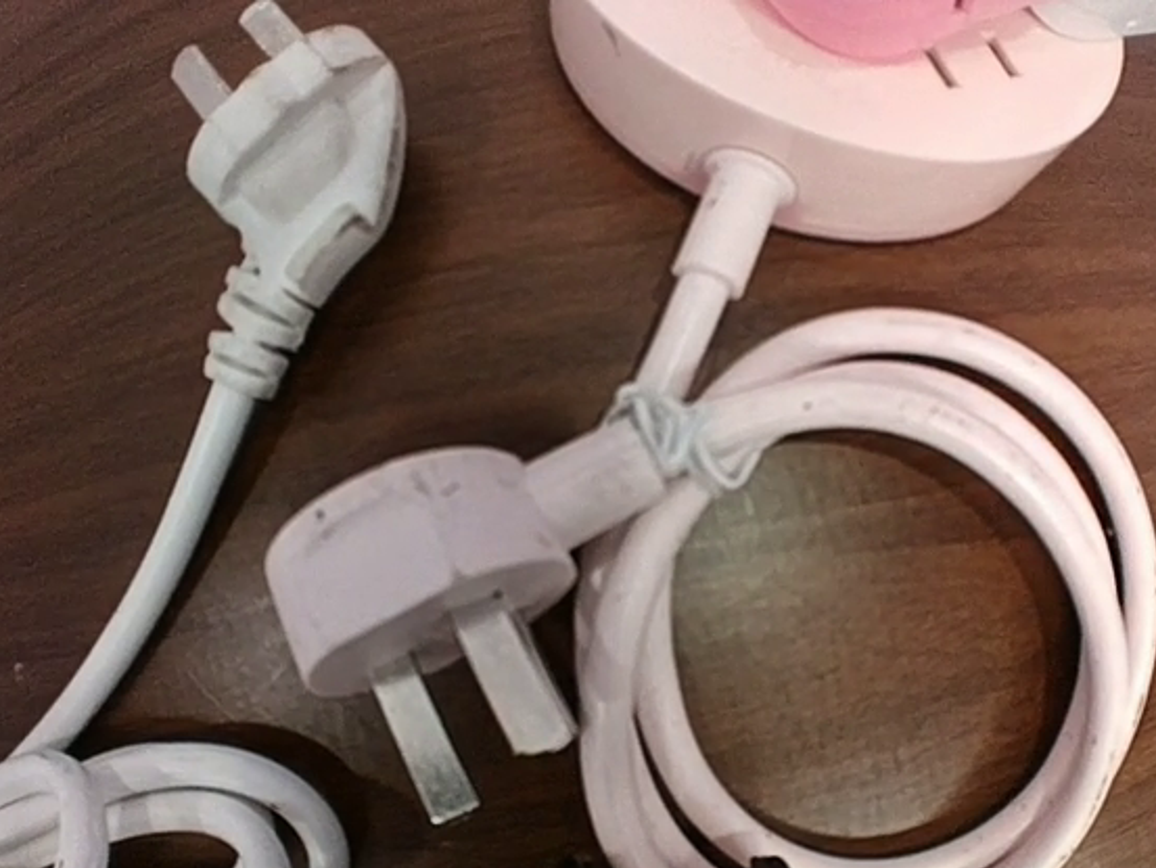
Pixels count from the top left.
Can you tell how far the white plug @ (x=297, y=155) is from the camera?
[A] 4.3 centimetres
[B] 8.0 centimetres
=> [B] 8.0 centimetres
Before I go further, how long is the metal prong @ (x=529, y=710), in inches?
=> 0.7 inches.
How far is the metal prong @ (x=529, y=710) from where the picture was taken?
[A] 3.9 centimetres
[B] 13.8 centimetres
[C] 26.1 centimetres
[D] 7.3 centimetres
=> [D] 7.3 centimetres
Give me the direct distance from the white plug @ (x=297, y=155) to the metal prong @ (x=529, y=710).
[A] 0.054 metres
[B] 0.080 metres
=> [B] 0.080 metres
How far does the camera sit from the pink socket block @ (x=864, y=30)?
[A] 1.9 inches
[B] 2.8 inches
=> [B] 2.8 inches
